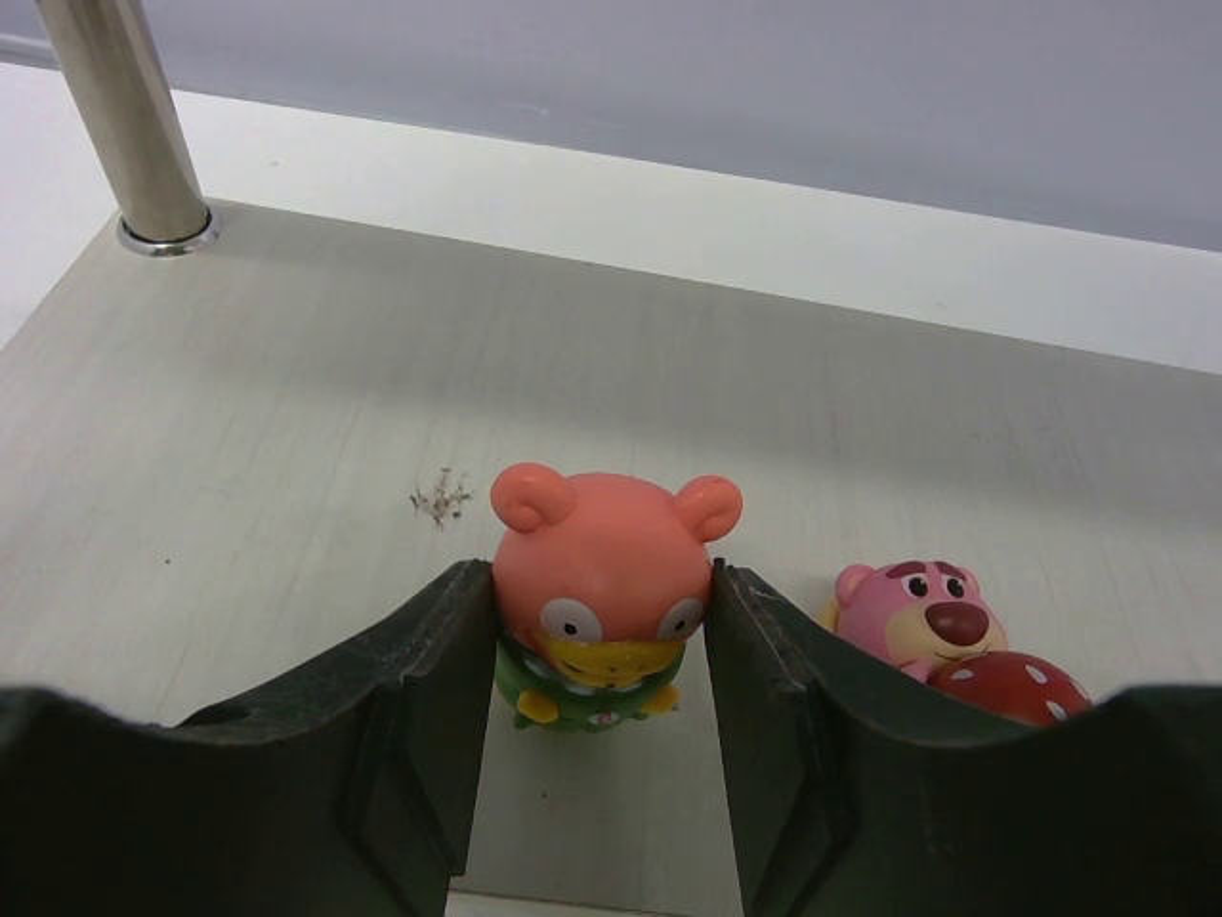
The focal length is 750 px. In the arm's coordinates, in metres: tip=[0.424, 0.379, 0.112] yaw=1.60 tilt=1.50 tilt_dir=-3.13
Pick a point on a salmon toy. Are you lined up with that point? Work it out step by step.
Salmon toy: pixel (600, 568)
Going straight down, the gripper lands at: (592, 550)
Error right in the image: about 0.000 m
Error up in the image: about -0.013 m
Image right, in the arm's axes = (cos(yaw), sin(yaw)) = (cos(1.60), sin(1.60)) = (-0.029, 1.000)
Image up, in the arm's axes = (-sin(yaw), cos(yaw)) = (-1.000, -0.029)
Move = error right * image right + error up * image up = 0.000 * (-0.029, 1.000) + (-0.013) * (-1.000, -0.029) = (0.013, 0.000) m
Target = tip + move = (0.424, 0.379) + (0.013, 0.000) = (0.437, 0.379) m
Distance to move = sqrt(0.013^2 + 0.000^2) = 0.013 m
Lined up (within 0.02 m)? 0.013 < 0.02, so yes
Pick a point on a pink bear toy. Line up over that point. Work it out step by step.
Pink bear toy: pixel (919, 616)
Going straight down, the gripper lands at: (592, 550)
Error right in the image: about 0.069 m
Error up in the image: about -0.008 m
Image right, in the arm's axes = (cos(yaw), sin(yaw)) = (cos(1.60), sin(1.60)) = (-0.029, 1.000)
Image up, in the arm's axes = (-sin(yaw), cos(yaw)) = (-1.000, -0.029)
Move = error right * image right + error up * image up = 0.069 * (-0.029, 1.000) + (-0.008) * (-1.000, -0.029) = (0.006, 0.069) m
Target = tip + move = (0.424, 0.379) + (0.006, 0.069) = (0.430, 0.448) m
Distance to move = sqrt(0.006^2 + 0.069^2) = 0.069 m
Lined up before the move (within 0.02 m)? 0.069 >= 0.02, so no
